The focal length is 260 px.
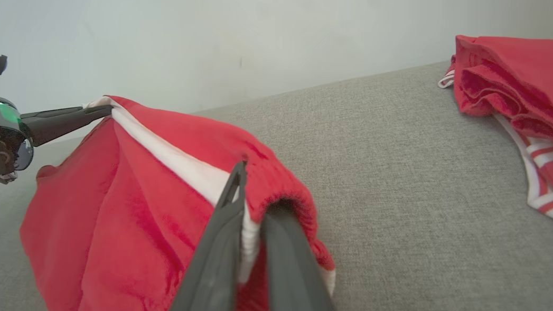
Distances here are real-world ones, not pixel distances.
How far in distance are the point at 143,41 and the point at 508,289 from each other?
1.910 feet

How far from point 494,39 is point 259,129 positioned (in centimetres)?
21.6

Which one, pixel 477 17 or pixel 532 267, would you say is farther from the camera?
pixel 477 17

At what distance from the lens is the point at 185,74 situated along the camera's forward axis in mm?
511

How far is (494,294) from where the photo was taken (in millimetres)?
108

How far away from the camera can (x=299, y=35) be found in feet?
1.467

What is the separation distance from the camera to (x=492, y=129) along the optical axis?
0.594 feet

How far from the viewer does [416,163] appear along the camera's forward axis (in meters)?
0.173

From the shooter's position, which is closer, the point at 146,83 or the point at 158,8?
the point at 158,8

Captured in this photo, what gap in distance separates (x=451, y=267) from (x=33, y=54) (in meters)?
0.776

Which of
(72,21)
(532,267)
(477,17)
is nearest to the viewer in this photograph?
(532,267)

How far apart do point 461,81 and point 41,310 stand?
35.4cm

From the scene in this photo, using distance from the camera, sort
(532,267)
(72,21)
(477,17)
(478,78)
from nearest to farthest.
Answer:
(532,267) → (478,78) → (477,17) → (72,21)

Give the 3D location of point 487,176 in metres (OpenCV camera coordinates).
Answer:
(0.124, 0.012, 0.153)

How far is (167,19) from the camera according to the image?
0.451m

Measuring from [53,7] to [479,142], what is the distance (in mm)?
684

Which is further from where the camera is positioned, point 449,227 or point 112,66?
point 112,66

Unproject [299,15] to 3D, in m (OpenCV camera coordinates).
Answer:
(0.038, -0.231, 0.428)

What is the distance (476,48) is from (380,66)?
0.272 metres

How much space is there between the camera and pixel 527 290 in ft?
0.347

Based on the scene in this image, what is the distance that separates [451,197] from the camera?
0.148 meters

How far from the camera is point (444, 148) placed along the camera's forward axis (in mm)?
178

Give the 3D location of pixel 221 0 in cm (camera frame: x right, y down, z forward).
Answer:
(-9.3, -26.0, 42.5)
